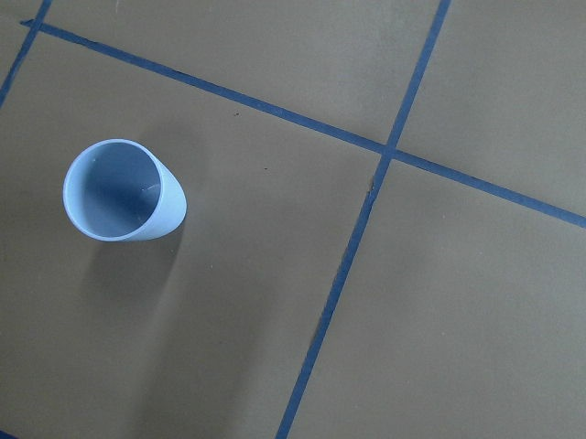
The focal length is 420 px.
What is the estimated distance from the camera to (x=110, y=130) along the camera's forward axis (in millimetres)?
437

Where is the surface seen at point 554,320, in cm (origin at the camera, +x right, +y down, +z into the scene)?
(24.7, 9.7, 40.0)

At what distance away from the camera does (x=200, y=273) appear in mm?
417

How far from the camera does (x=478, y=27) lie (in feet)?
1.428

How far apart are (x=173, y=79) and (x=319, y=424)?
14.67 inches

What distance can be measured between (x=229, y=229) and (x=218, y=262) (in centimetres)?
3.5

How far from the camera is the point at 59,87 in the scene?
0.444 m

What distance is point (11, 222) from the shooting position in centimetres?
42.8

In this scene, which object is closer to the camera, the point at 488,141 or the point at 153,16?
the point at 488,141

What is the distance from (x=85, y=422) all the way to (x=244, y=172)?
0.937ft

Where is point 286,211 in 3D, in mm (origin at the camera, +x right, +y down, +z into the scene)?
(-8, -6, 421)

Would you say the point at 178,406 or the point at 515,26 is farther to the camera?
the point at 515,26

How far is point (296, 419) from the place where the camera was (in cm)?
39.8

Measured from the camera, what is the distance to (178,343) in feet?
1.344

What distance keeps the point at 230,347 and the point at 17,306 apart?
0.708 ft

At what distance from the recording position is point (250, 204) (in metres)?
0.423

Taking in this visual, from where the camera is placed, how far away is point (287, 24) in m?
0.443

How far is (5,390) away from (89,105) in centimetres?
29.5

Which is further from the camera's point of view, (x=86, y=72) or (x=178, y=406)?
(x=86, y=72)

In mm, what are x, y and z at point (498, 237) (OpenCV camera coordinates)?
(198, 19, 411)

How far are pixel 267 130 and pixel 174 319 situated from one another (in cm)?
21.0
